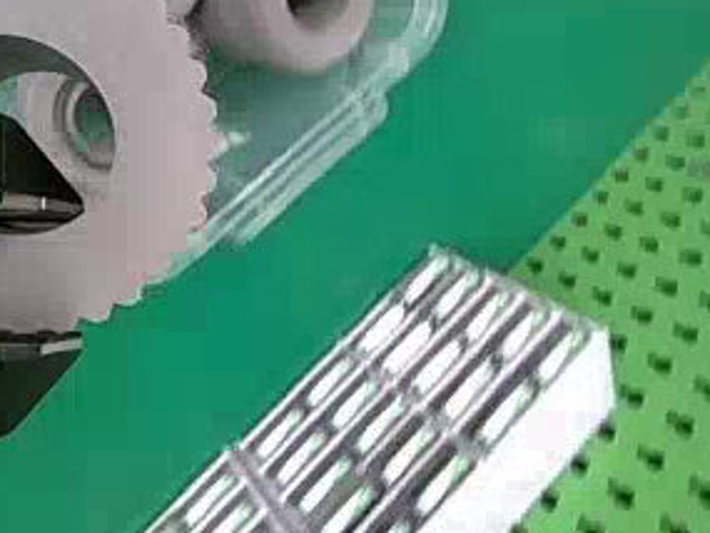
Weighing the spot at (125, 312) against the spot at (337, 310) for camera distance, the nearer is the spot at (125, 312).
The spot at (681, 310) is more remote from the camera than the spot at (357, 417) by 11.8 cm.
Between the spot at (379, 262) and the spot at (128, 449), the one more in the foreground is the spot at (128, 449).
